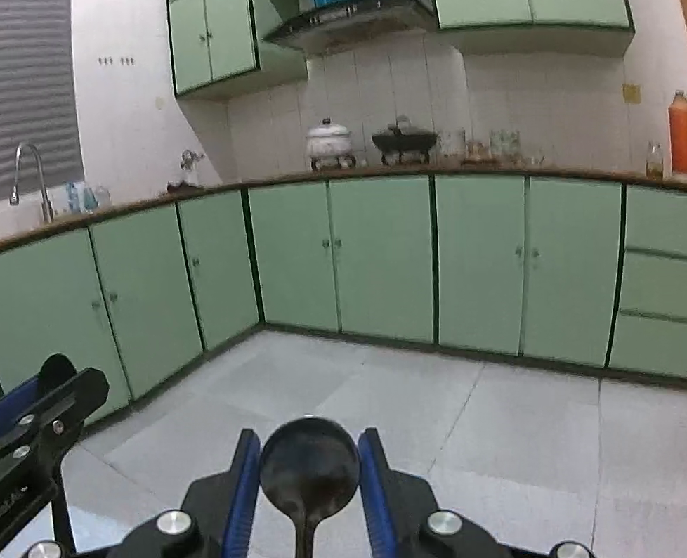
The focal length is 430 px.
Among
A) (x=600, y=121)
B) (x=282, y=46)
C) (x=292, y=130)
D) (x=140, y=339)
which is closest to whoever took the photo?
(x=140, y=339)

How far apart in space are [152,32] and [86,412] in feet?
8.57

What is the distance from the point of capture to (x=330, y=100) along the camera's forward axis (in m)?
2.28

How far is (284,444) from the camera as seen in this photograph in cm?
10.9

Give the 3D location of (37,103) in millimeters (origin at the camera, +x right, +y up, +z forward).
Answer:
(-1390, 888, 1527)

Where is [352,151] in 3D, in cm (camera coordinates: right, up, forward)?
(5.4, 69.3, 227.0)

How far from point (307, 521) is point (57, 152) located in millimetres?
2161

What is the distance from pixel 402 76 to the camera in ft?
6.74

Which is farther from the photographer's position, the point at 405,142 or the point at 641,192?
the point at 405,142

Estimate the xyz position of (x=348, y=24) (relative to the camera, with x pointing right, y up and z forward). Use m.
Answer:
(0.046, 1.177, 1.736)

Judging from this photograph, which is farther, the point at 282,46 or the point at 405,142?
the point at 282,46

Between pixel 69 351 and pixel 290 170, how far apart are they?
1.67 meters

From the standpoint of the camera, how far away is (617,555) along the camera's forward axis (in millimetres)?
694

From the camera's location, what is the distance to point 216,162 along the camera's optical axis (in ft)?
8.46

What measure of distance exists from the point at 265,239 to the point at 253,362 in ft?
1.98

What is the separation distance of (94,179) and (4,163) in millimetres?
498

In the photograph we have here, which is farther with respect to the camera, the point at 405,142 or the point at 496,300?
the point at 405,142

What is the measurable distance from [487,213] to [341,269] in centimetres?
69.5

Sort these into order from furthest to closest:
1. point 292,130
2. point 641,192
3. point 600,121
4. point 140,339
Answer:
1. point 292,130
2. point 600,121
3. point 140,339
4. point 641,192

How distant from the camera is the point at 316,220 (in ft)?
6.26

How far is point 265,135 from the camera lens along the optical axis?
2550 millimetres

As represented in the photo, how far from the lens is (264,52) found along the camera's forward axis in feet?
6.42

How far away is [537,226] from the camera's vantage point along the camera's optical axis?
144.7 centimetres
